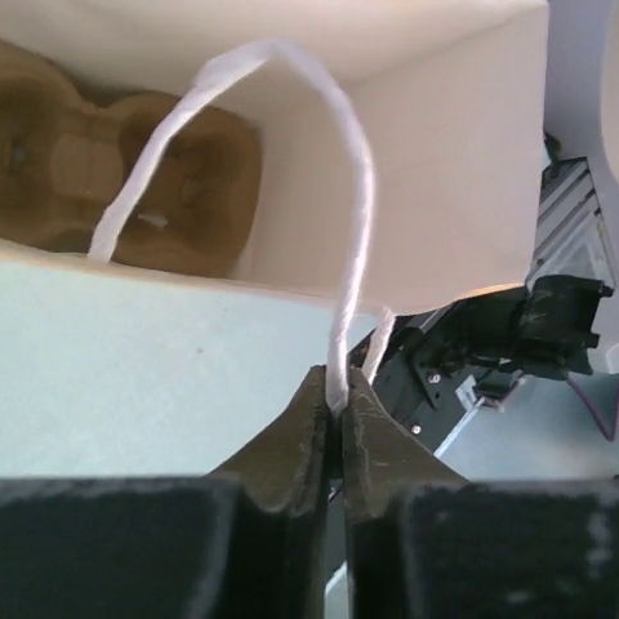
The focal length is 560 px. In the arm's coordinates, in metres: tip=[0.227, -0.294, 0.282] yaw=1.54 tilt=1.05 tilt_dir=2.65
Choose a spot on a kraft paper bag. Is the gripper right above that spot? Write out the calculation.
Kraft paper bag: at (436, 63)
Going straight down, the gripper lands at: (85, 340)
Offset right in the image ≈ 0.102 m
Offset up in the image ≈ 0.133 m
Image right, in the arm's axes = (cos(yaw), sin(yaw)) = (cos(1.54), sin(1.54)) = (0.031, 1.000)
Image up, in the arm's axes = (-sin(yaw), cos(yaw)) = (-1.000, 0.031)
Move = offset right * image right + offset up * image up = 0.102 * (0.031, 1.000) + 0.133 * (-1.000, 0.031) = (-0.130, 0.106) m
Target = tip + move = (0.227, -0.294) + (-0.130, 0.106) = (0.097, -0.188) m
Distance to move = sqrt((-0.130)^2 + 0.106^2) = 0.168 m
Lined up (within 0.02 m)? 0.168 >= 0.02, so no
